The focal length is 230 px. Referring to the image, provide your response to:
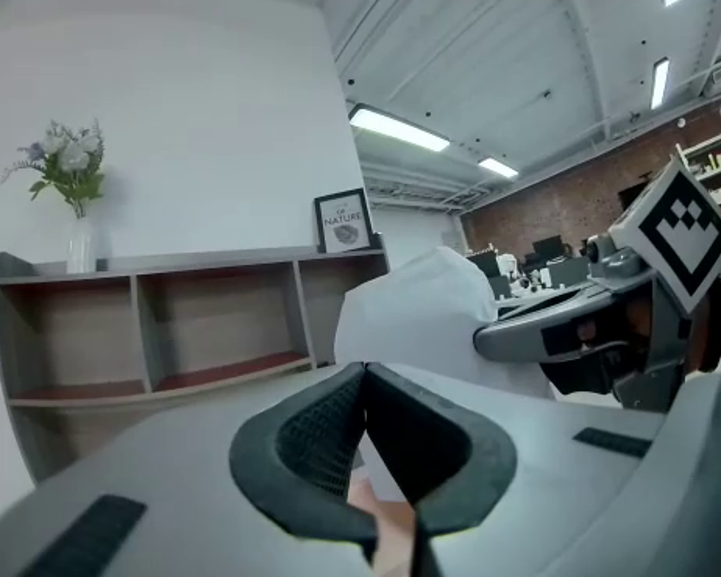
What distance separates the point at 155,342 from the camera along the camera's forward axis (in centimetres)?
40.7

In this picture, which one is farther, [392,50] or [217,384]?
[392,50]

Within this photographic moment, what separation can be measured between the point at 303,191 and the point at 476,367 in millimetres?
682

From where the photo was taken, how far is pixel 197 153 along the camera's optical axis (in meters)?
0.51

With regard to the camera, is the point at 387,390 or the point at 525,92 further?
the point at 525,92

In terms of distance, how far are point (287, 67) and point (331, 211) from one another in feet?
2.26

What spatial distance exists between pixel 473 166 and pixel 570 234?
2477mm

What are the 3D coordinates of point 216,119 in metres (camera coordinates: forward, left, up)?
(0.536, 0.445, 0.497)

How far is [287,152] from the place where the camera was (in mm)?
665

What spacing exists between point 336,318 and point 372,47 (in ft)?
6.83

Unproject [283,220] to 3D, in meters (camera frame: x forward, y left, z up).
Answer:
(0.639, 0.223, 0.191)

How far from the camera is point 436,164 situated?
11.164 ft

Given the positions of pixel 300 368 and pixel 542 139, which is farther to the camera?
pixel 542 139

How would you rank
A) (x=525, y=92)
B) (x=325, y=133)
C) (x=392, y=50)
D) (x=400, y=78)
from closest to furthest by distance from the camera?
(x=325, y=133) → (x=392, y=50) → (x=400, y=78) → (x=525, y=92)

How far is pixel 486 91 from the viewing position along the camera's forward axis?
1.86 meters

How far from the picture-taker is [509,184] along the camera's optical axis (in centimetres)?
430.6

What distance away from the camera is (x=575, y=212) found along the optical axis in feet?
11.62

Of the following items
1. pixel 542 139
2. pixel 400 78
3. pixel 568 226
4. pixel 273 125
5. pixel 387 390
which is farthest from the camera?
pixel 568 226

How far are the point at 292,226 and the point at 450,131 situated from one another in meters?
3.06

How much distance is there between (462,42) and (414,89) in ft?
2.17

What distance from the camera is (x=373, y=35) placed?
1.18 meters

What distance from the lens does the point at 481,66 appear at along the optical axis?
1.51 m

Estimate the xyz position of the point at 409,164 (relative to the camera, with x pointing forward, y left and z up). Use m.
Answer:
(3.287, -0.769, 1.911)
